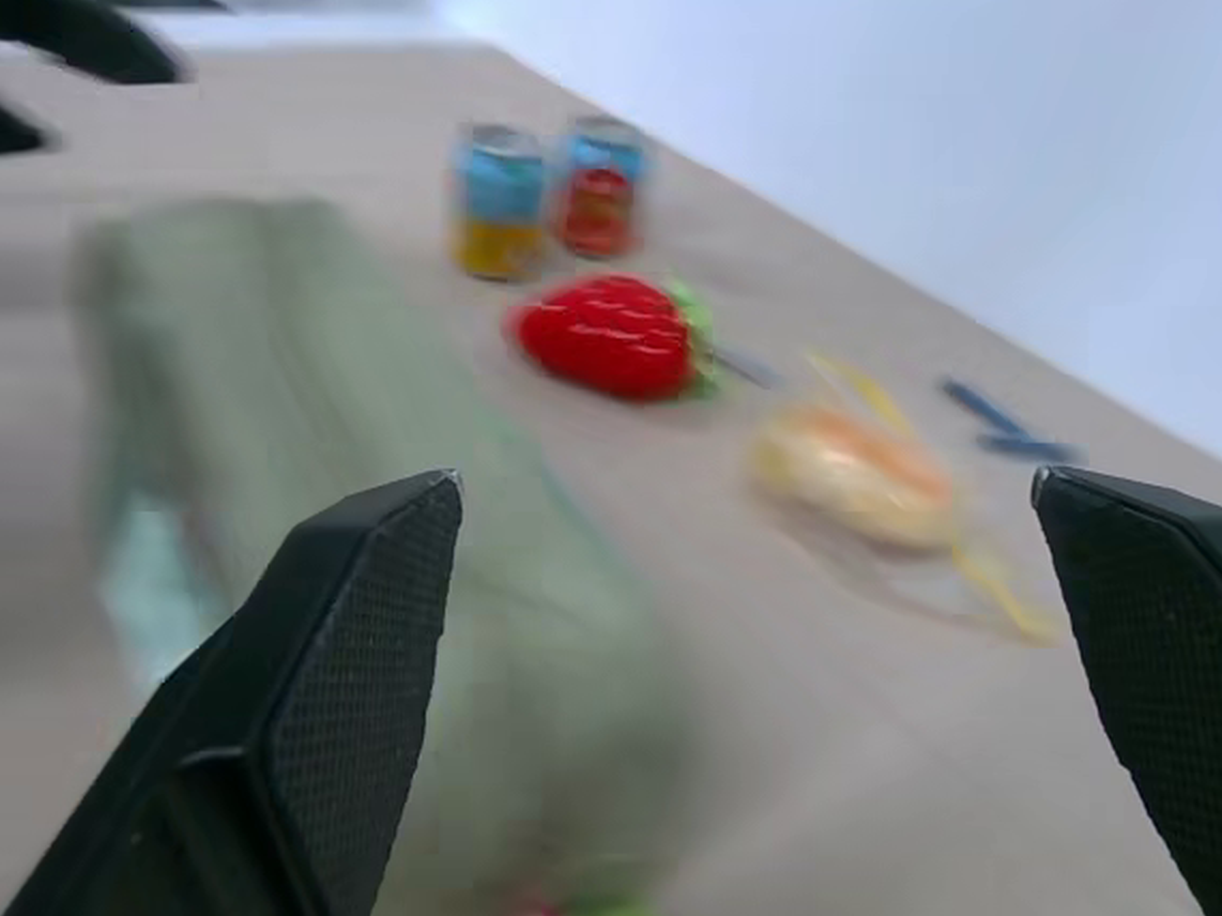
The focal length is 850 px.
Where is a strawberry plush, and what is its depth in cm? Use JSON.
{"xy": [619, 334], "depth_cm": 46.8}
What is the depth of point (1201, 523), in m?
0.075
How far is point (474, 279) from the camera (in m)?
0.554
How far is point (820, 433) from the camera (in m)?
0.422
